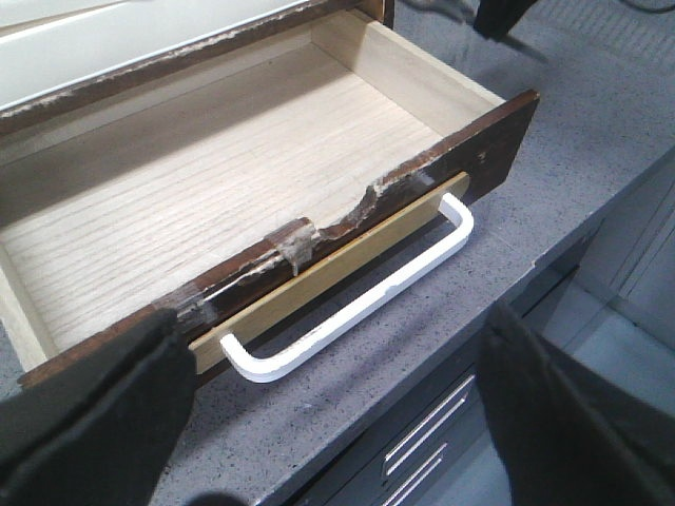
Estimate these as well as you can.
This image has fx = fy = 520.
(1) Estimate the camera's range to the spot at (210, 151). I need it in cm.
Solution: 39.0 cm
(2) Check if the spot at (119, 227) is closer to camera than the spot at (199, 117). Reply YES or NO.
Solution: YES
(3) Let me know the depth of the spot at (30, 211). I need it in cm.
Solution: 34.7 cm
